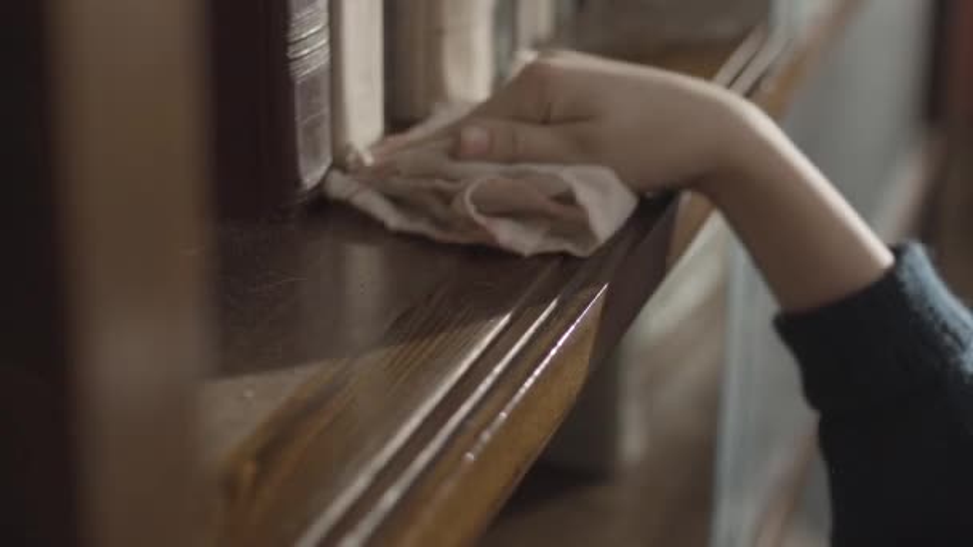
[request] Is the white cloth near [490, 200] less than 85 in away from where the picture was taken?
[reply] yes
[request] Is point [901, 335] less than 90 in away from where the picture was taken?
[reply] yes
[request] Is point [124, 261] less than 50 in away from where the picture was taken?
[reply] yes
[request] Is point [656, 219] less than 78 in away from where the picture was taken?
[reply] yes
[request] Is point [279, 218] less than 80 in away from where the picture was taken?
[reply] yes
